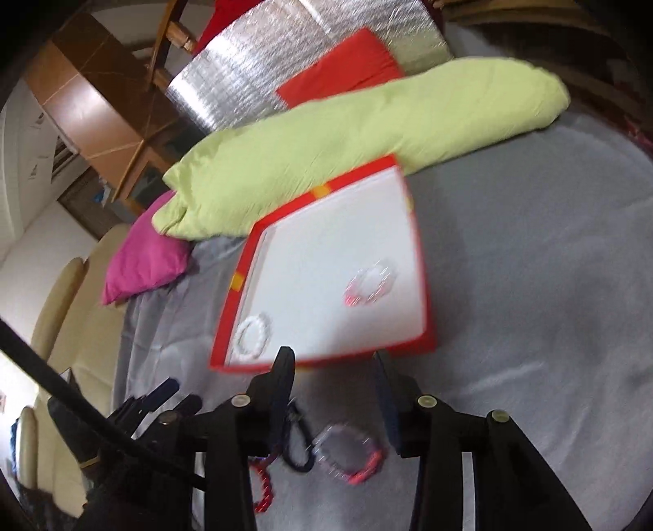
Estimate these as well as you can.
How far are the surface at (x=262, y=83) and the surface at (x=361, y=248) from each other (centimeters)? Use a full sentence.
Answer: The vector from the surface at (x=262, y=83) to the surface at (x=361, y=248) has a length of 86.7 cm.
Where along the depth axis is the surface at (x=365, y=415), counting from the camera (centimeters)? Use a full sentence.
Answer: From the lens, the surface at (x=365, y=415) is about 17.4 cm away.
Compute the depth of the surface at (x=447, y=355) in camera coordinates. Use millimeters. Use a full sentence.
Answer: The z-distance from the camera to the surface at (x=447, y=355) is 165 mm.
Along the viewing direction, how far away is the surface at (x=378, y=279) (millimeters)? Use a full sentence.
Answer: From the viewpoint of this photo, the surface at (x=378, y=279) is 232 mm away.
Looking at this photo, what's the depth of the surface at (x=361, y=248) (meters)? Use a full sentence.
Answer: In this image, the depth of the surface at (x=361, y=248) is roughly 0.273 m.
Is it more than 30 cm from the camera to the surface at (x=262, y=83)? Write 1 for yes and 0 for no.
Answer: 1
